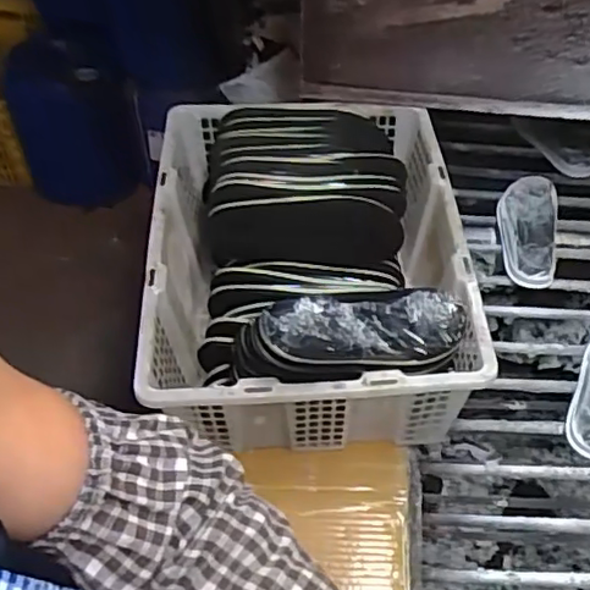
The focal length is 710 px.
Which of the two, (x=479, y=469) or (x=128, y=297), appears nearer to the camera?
(x=479, y=469)

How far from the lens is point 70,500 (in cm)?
35.1

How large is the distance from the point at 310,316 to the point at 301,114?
424mm

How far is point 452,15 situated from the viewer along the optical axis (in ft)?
3.011

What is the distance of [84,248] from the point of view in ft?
7.318

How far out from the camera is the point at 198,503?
423 mm

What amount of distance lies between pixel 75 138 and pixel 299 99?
4.319ft

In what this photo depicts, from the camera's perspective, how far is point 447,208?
838 millimetres

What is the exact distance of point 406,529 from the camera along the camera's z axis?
2.406 ft

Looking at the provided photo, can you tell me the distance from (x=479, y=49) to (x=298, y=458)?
23.19 inches

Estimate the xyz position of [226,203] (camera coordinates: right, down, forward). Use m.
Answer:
(-0.078, -0.107, 0.844)

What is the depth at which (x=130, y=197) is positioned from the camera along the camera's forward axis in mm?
2154

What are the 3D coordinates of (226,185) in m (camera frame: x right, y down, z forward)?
(-0.079, -0.129, 0.850)

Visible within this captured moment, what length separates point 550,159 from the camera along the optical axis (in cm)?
122.3

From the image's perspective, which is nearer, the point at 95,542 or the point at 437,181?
the point at 95,542

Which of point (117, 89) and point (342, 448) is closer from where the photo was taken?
point (342, 448)

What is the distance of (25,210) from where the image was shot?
226.6cm

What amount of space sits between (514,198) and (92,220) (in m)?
1.448

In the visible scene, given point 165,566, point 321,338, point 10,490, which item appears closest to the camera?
point 10,490

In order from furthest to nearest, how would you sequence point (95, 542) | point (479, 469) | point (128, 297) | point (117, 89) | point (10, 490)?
point (128, 297) → point (117, 89) → point (479, 469) → point (95, 542) → point (10, 490)

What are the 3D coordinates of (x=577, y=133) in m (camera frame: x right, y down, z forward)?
(0.528, -0.302, 1.289)

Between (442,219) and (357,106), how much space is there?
0.219 metres

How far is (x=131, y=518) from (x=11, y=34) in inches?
97.79
